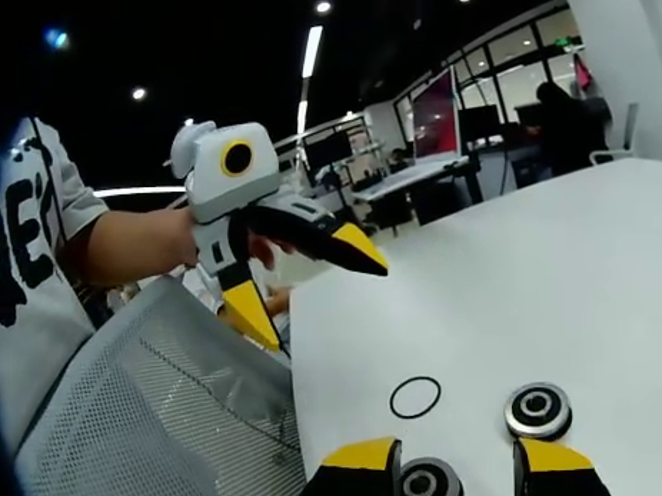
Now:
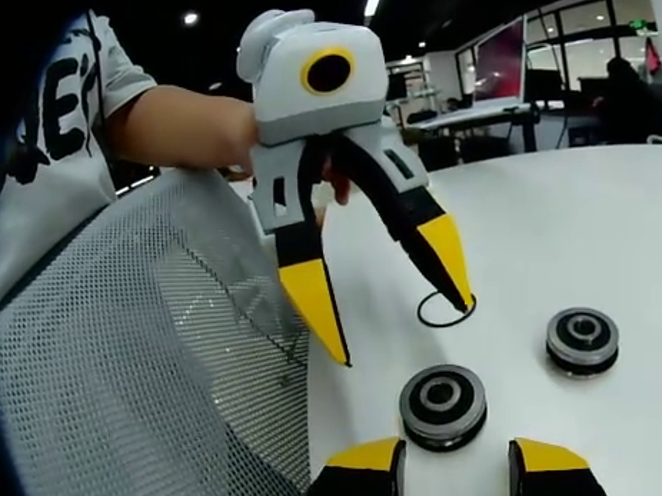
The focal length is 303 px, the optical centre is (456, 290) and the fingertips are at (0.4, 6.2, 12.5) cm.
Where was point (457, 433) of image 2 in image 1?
out of view
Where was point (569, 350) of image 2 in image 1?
[526, 428]
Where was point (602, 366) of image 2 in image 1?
[558, 434]
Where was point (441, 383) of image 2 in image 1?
[419, 476]
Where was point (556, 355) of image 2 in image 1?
[515, 432]
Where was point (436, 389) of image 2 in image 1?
[416, 482]
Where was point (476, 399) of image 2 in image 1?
[451, 484]
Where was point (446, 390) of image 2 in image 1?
[424, 482]
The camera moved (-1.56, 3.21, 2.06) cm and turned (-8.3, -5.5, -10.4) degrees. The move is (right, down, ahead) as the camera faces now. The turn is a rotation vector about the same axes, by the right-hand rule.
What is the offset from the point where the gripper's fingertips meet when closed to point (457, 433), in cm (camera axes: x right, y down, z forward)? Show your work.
Match in image 1: out of view, so can't triangulate
Depth by eye ≈ 12.0 cm
Right of the camera ≈ 0.0 cm
Down from the camera ≈ 6.2 cm
From the fingertips = (right, down, depth) − fingertips = (0.0, 6.2, 12.0) − (0.4, 6.2, 12.5) = (-0.4, 0.0, -0.5) cm
If I closed now, would that point be between the fingertips? yes
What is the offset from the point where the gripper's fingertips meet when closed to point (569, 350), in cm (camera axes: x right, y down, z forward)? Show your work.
Match in image 1: (526, 428)
Lens distortion: too large to triangulate
Depth by eye ≈ 14.5 cm
Right of the camera ≈ 5.8 cm
Down from the camera ≈ 3.1 cm
From the fingertips = (right, down, depth) − fingertips = (5.8, 3.1, 14.5) − (0.4, 6.2, 12.5) = (5.4, -3.1, 2.0) cm
If I closed now, would that point be between the fingertips? no
